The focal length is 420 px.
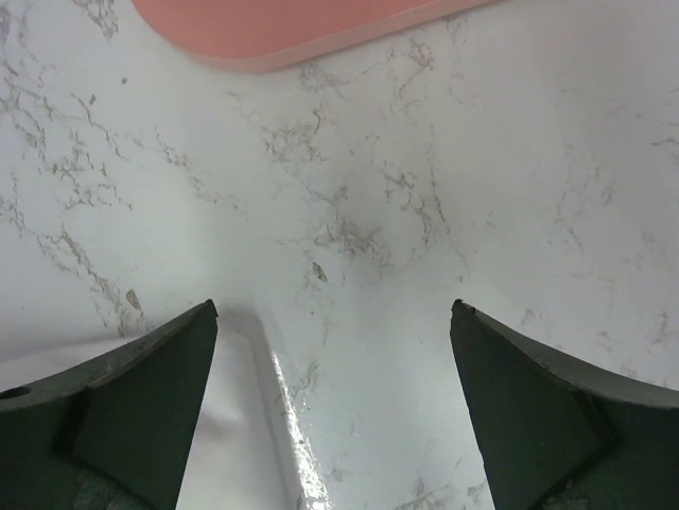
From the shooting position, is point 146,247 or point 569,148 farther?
point 146,247

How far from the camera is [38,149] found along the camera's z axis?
0.966ft

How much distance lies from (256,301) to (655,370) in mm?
225

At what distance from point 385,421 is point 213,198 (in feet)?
0.570

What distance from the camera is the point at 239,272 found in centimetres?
26.2

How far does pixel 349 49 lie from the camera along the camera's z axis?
0.257m

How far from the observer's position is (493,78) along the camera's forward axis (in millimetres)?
240

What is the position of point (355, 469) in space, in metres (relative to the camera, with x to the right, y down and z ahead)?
(0.011, 0.125, 0.242)

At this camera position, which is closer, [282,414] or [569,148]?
[569,148]

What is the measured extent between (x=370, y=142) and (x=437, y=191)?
5.0 centimetres

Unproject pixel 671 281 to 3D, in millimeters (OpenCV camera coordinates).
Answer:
(177, 13, 218)

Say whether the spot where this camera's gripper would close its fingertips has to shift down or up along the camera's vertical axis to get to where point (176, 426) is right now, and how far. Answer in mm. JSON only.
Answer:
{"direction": "down", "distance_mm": 26}

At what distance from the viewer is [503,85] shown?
239mm

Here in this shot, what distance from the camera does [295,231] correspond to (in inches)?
10.11

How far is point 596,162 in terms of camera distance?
22.8cm

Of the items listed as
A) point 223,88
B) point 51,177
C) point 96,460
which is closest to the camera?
point 96,460

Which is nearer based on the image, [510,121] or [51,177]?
[510,121]

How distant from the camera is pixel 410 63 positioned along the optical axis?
24.9cm

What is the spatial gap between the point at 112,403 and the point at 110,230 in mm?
232

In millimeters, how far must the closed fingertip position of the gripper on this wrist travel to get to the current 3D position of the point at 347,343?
103

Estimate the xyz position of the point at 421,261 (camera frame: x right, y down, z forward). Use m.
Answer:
(0.049, 0.003, 0.242)

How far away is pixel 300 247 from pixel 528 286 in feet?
0.439

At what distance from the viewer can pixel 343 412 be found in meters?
0.246

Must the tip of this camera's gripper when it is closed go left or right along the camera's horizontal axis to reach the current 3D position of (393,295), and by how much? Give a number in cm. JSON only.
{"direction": "right", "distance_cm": 3.4}

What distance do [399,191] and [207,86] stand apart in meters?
0.146

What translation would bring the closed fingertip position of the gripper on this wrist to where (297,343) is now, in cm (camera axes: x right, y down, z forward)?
(-2.2, 3.3, 10.4)

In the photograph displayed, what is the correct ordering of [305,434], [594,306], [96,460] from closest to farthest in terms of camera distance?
[96,460] → [594,306] → [305,434]
